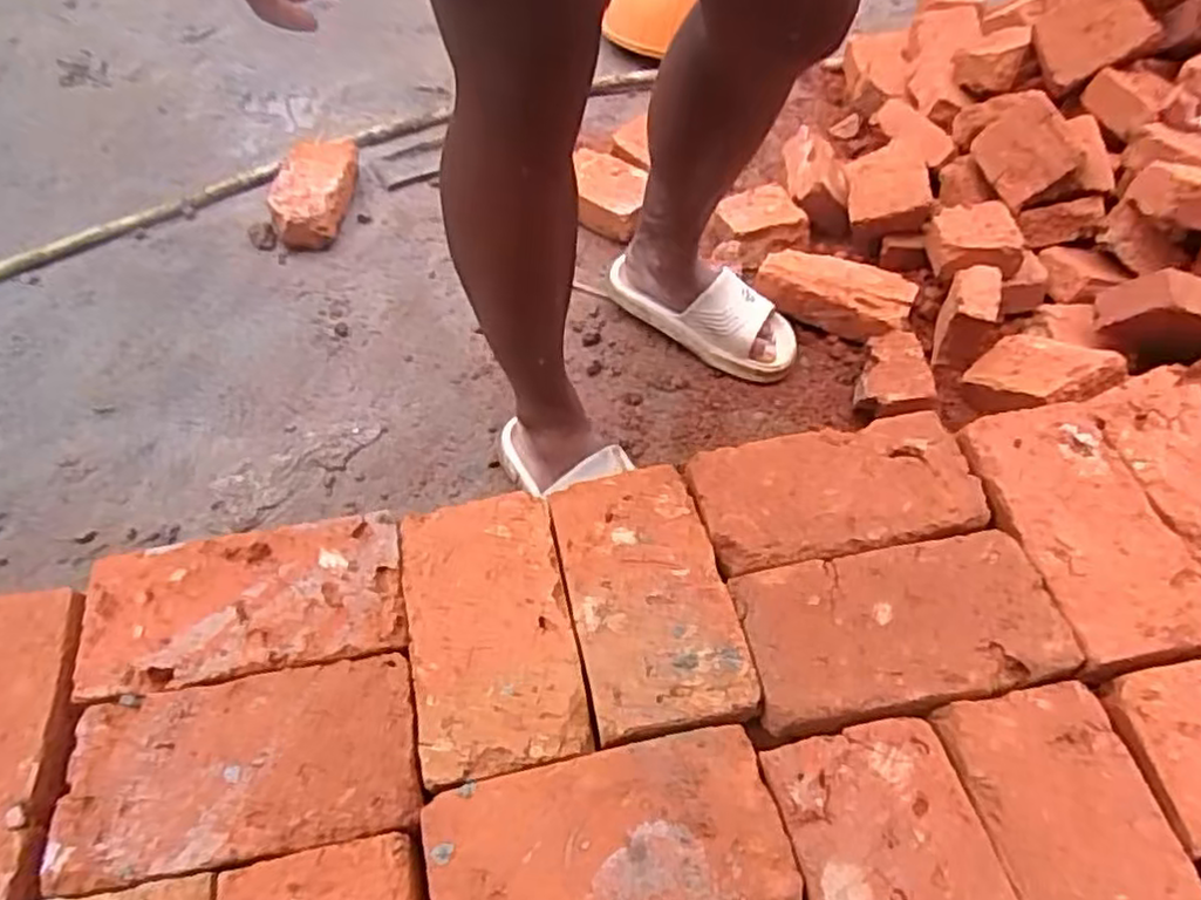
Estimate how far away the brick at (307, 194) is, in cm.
117.7
